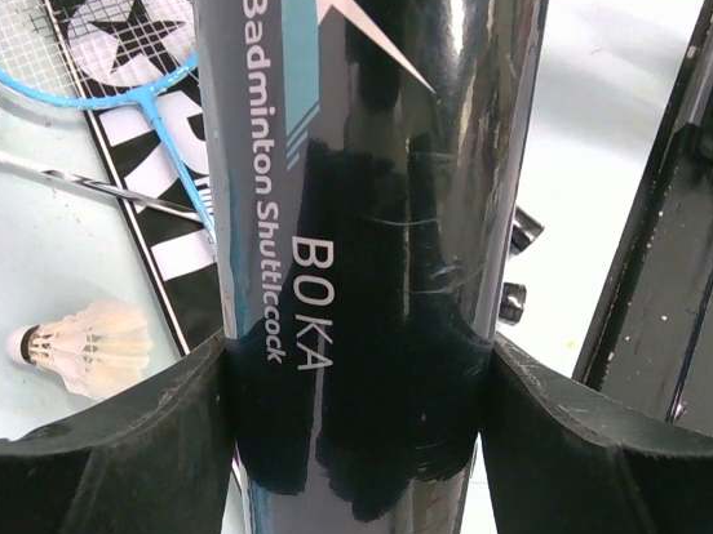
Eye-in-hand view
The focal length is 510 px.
From where this photo was taken, how far away is the surface at 189,111 in millimeters? The scene depth at the surface at 189,111 is 397 mm.
In this picture, how far from the camera is the surface at 271,510 in millimeters? The distance between the lens and the surface at 271,510 is 117 mm.
Of the surface at 658,130 and the surface at 266,422, which sits deeper in the scene? Of the surface at 658,130 and the surface at 266,422, the one with the larger depth is the surface at 658,130.
How far back from the lens is the surface at 213,71 in millimeters? In camera coordinates, the surface at 213,71 has a depth of 95 mm.
Tell me if the surface at 368,32 is nearer to the camera than 40 mm. (yes/no) No
camera to the surface at 654,67 distance pls
Answer in millimeters. The estimated depth of the surface at 654,67 from the camera is 463 mm.
